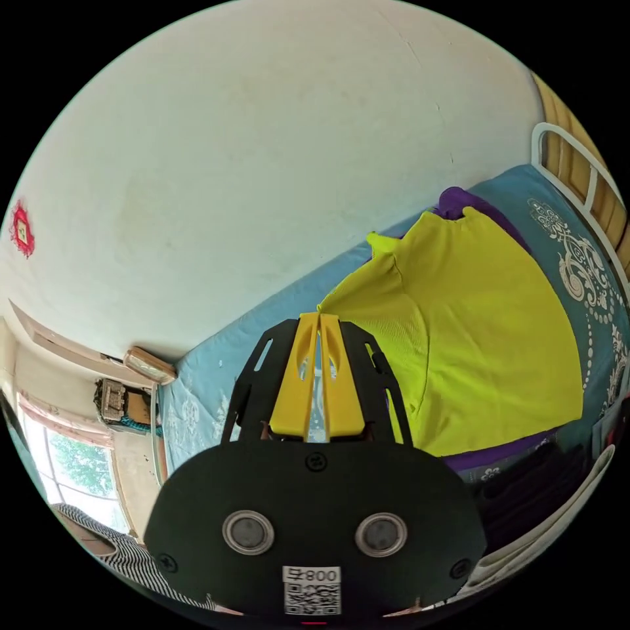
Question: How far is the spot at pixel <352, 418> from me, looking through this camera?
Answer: 62 millimetres

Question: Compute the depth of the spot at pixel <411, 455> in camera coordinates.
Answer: 44 millimetres

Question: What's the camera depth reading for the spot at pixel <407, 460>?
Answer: 43 millimetres

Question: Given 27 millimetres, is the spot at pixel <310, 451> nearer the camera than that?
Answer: no

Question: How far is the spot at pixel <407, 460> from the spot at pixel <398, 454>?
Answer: 4 millimetres

